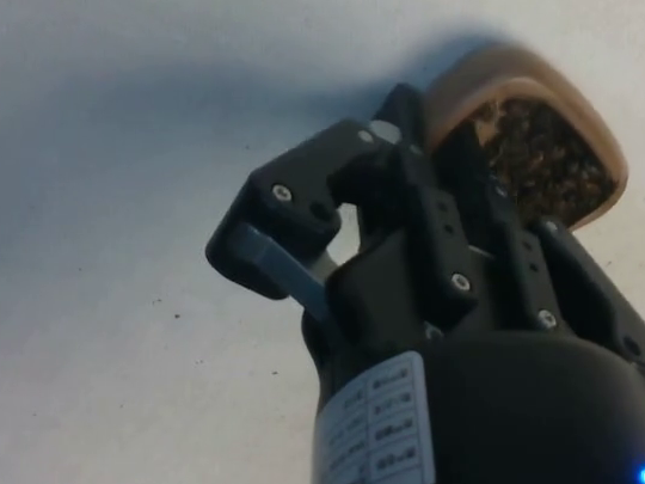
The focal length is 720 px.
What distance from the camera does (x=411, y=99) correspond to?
242 millimetres

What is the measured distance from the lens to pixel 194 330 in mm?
335

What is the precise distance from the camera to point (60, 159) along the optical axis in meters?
0.260

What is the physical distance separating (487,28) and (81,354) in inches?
8.94

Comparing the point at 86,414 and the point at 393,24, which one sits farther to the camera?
the point at 86,414

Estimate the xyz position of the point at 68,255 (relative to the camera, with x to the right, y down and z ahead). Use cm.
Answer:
(-10.1, 0.5, 29.3)

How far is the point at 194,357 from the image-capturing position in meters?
0.349

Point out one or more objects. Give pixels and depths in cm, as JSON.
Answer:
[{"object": "cup", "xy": [542, 81], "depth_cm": 24.0}]

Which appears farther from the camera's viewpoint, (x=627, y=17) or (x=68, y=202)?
(x=68, y=202)

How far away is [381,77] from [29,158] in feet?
0.417

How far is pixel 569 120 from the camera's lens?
24.6cm

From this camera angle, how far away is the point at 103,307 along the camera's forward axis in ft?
1.040

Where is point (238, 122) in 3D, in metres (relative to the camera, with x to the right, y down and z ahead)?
(-0.030, -0.043, 0.258)

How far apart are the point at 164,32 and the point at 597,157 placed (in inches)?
6.03

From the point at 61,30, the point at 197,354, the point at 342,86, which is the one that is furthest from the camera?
the point at 197,354

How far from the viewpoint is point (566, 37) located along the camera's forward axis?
24.9cm

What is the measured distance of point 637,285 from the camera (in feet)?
1.142

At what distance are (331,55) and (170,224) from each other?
0.095 meters
